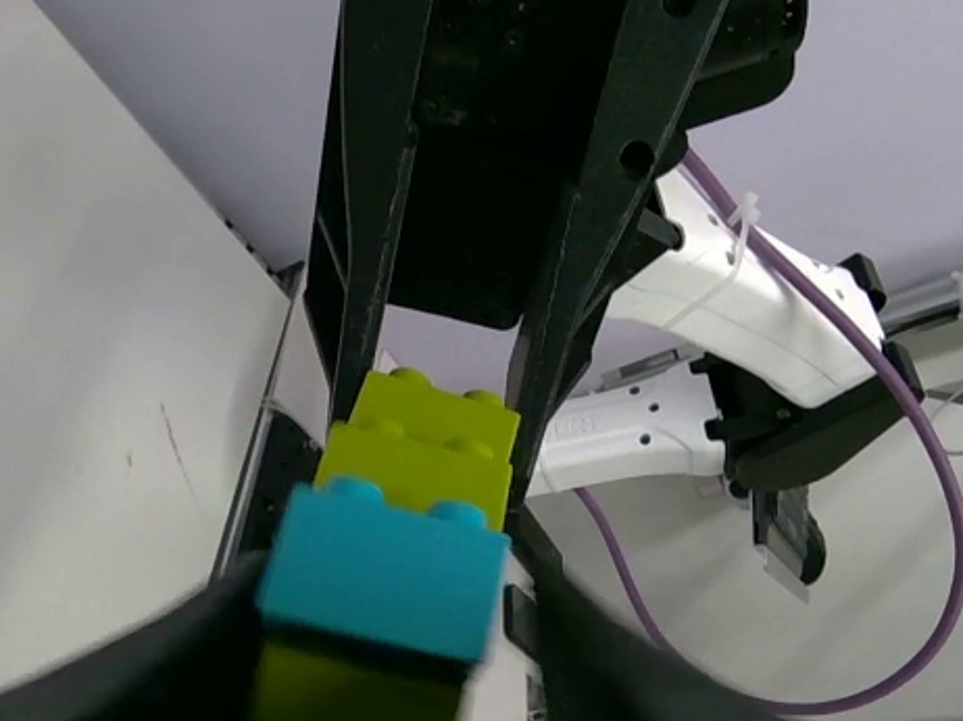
Let's figure out how wide the light blue lego is.
A: 4 cm
B: 2 cm
B
Give me a length estimate for the light blue lego.
A: 7 cm
B: 3 cm
B
